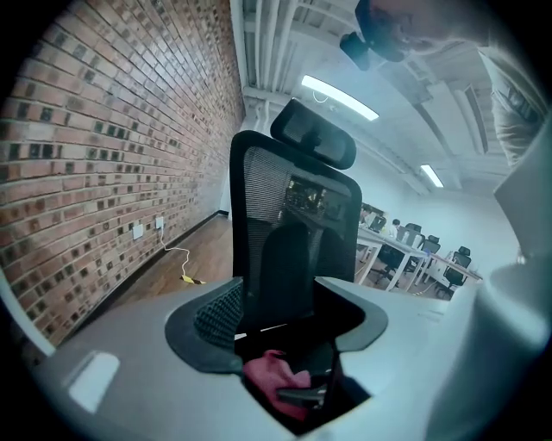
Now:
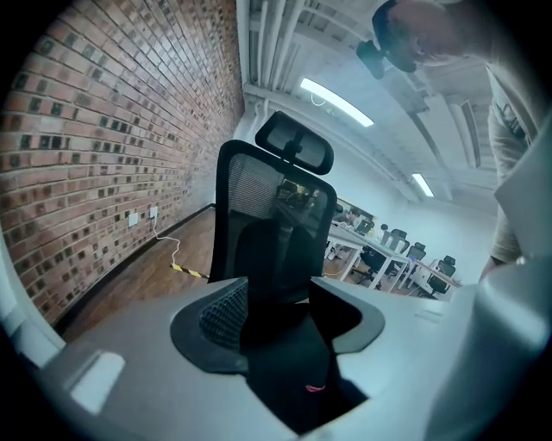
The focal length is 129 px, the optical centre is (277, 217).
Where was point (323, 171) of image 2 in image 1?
[345, 165]
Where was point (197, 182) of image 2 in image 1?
[203, 189]
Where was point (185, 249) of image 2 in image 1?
[196, 259]
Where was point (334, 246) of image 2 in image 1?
hidden
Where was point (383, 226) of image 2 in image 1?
[394, 222]
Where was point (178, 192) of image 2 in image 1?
[185, 200]
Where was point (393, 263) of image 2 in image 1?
[410, 258]
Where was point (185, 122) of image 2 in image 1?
[187, 127]
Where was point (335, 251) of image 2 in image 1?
hidden
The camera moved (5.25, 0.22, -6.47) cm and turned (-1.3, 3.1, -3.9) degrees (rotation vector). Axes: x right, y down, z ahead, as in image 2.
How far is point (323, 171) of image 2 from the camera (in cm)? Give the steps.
Match in image 1: (345, 165)
Lens distortion: too large to triangulate
Estimated depth ≈ 53.1 cm
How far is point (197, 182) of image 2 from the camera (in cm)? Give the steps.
Match in image 1: (203, 189)
Lens distortion: too large to triangulate
Estimated depth ≈ 161.3 cm
